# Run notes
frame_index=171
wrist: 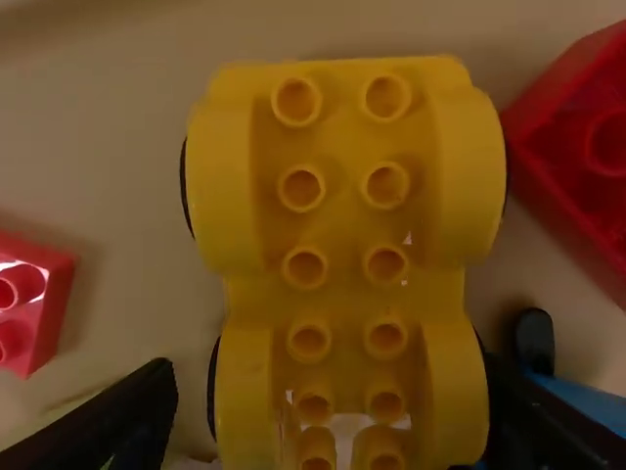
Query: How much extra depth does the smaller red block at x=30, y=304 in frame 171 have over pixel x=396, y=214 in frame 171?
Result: 1.0 inches
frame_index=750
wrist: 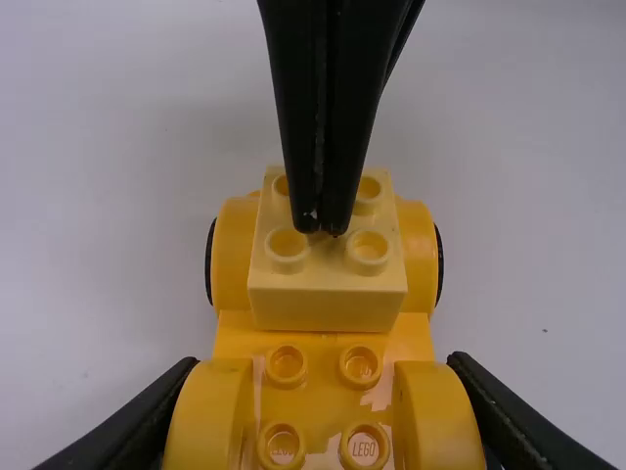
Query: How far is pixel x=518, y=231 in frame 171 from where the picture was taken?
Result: 4.0 inches
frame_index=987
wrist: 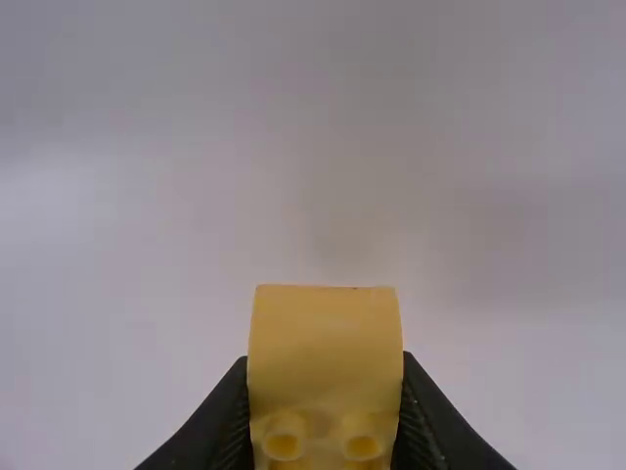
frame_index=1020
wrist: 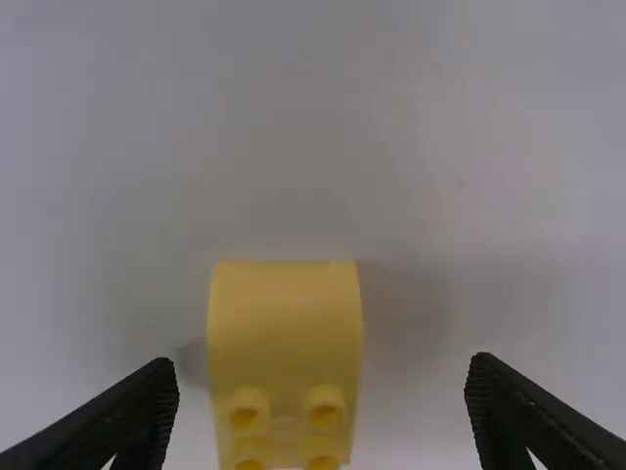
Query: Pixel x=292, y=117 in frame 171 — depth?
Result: 2.7 inches
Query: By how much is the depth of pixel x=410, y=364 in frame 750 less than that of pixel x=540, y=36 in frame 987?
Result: 1.1 inches
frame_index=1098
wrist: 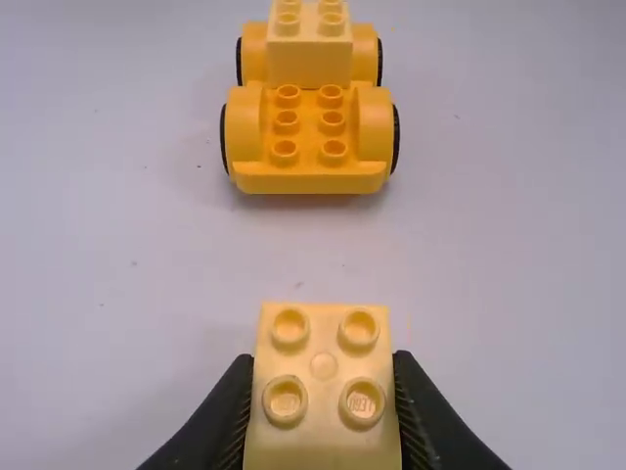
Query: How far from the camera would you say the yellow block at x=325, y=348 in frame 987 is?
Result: 3.0 inches
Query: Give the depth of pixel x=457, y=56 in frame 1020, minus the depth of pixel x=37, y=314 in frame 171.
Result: -0.9 inches
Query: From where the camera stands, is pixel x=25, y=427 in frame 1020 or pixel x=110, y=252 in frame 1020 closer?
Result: pixel x=110, y=252 in frame 1020
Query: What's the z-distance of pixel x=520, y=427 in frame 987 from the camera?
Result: 6.5 inches
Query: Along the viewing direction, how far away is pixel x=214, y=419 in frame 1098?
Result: 2.5 inches
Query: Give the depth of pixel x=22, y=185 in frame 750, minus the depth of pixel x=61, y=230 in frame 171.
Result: 1.6 inches
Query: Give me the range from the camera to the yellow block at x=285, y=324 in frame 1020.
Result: 3.1 inches
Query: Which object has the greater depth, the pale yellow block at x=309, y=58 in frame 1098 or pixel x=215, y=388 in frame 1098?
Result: the pale yellow block at x=309, y=58 in frame 1098
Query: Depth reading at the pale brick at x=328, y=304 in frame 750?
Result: 3.2 inches
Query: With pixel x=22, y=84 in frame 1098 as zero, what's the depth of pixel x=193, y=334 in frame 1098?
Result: -2.8 inches
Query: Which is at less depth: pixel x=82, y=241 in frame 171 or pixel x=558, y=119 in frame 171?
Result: pixel x=558, y=119 in frame 171
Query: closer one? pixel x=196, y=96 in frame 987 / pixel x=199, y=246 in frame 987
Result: pixel x=196, y=96 in frame 987
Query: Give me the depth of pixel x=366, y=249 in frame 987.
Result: 5.6 inches
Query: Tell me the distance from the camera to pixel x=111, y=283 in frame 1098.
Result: 4.8 inches
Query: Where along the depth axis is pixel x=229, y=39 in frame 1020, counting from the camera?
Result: 2.7 inches
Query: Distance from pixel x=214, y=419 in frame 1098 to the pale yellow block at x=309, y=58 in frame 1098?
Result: 5.0 inches
